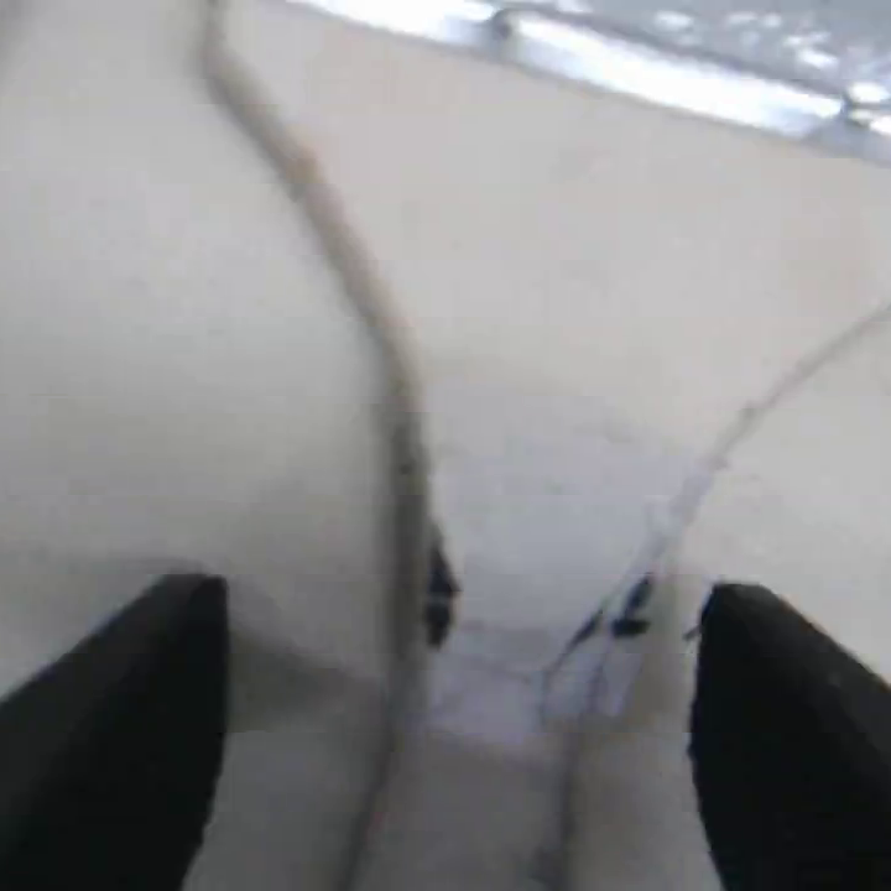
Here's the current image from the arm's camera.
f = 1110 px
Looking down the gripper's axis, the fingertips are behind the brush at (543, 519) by 1.1 centimeters.
